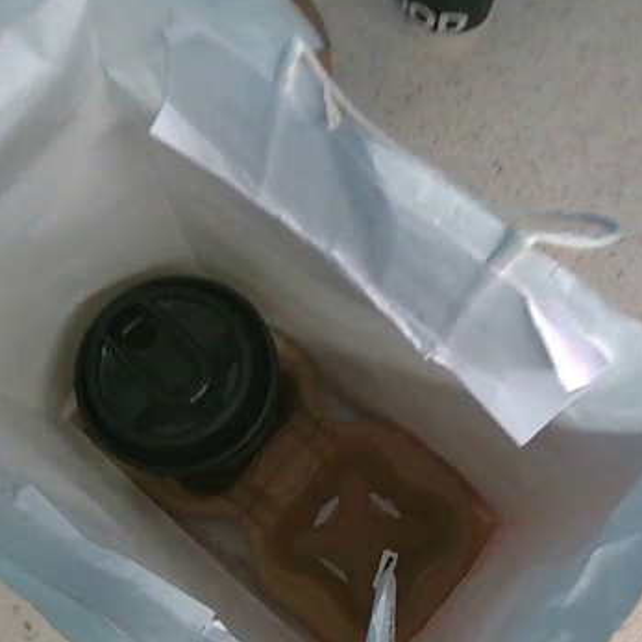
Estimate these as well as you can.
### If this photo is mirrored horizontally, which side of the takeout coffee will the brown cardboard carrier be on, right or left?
left

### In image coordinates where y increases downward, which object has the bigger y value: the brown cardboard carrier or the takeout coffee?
the brown cardboard carrier

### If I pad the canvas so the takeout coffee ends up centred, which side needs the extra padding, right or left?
left

